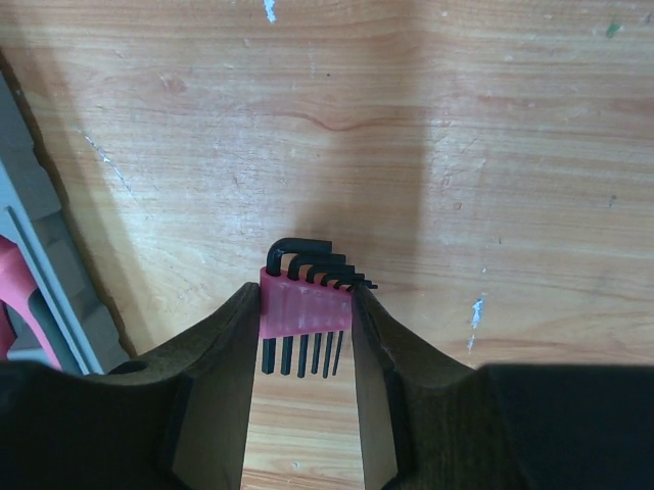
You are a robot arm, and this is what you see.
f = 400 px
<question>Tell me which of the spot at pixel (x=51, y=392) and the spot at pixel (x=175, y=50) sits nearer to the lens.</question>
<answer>spot at pixel (x=51, y=392)</answer>
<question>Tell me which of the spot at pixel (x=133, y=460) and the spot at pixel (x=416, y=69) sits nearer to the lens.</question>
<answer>spot at pixel (x=133, y=460)</answer>
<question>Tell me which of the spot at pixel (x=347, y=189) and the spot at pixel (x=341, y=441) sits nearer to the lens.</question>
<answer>spot at pixel (x=347, y=189)</answer>
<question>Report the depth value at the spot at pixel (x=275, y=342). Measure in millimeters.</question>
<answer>157</answer>
